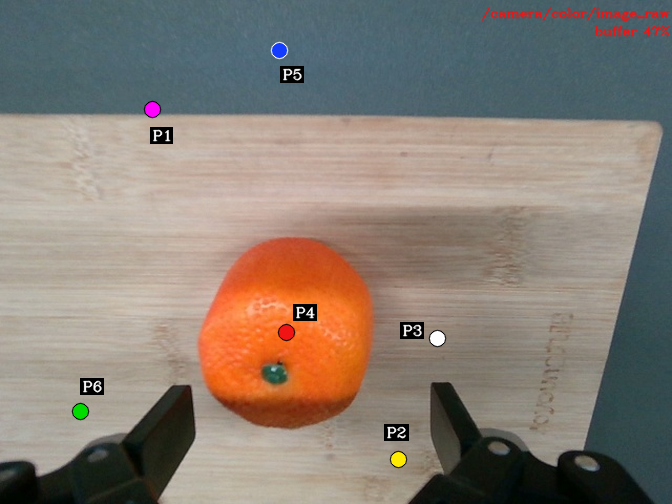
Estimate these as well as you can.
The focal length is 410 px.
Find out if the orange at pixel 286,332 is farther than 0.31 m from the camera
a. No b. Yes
a
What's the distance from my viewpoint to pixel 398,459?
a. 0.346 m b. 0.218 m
b
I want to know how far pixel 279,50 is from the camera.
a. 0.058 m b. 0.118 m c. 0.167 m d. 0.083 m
c
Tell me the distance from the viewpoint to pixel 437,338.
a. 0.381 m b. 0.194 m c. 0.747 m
b
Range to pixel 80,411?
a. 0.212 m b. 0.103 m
a
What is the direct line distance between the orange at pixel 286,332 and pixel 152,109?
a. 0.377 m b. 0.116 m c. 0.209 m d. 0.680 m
b
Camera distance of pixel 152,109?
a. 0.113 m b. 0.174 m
b
